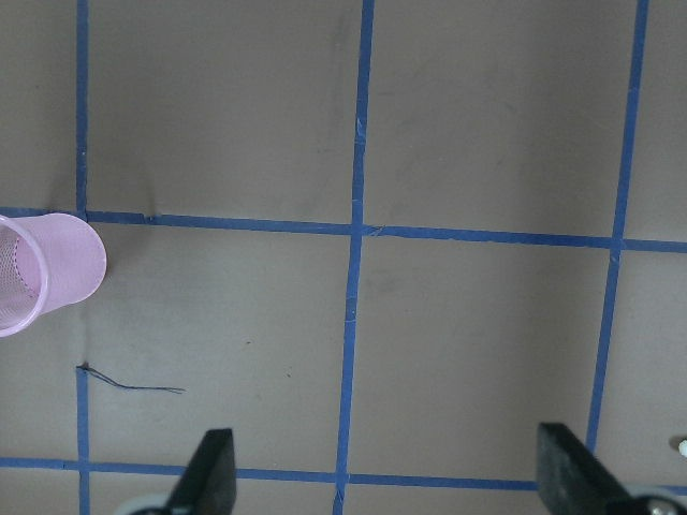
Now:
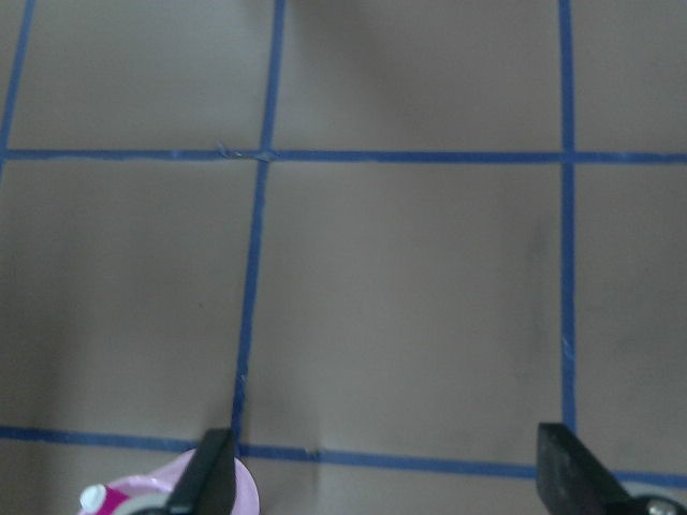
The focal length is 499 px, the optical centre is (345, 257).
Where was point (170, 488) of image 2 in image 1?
[2, 222]
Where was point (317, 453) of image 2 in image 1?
[153, 217]
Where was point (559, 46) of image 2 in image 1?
out of view
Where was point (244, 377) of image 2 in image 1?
[84, 153]
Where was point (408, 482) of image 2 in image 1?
[230, 238]
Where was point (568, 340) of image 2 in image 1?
[363, 122]
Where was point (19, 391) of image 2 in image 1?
out of view
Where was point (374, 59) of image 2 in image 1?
out of view
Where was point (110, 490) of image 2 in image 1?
out of view
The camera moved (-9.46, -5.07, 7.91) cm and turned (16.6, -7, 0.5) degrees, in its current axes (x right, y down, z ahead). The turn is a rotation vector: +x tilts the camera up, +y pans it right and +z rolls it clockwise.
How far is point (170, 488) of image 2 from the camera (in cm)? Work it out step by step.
Match in image 1: (2, 222)
Lens distortion: small
Corrected for the turn = (2, 222) rotated by (-16.6, 7, -0.5) degrees = (79, 368)
Parallax in y = 368 − 488 = -120 px
Pixels from centre = 368 − 257 = 111 px
Depth = (focal length × move down − pixels from centre × move ahead) ÷ parallax = (499 × (-5.07) − 111 × 7.91) ÷ (-120) = (-2529.93 − 878.01) ÷ (-120) = -3407.94 ÷ (-120) = 28.4 cm
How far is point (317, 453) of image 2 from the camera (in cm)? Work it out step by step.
Match in image 1: (153, 217)
Lens distortion: small
Corrected for the turn = (153, 217) rotated by (-16.6, 7, -0.5) degrees = (218, 364)
Parallax in x = 218 − 317 = -99 px
Pixels from centre = 218 − 345 = -127 px
Depth = (focal length × move right − pixels from centre × move ahead) ÷ parallax = (499 × (-9.46) − (-127) × 7.91) ÷ (-99) = (-4720.54 − (-1004.57)) ÷ (-99) = -3715.97 ÷ (-99) = 37.5 cm
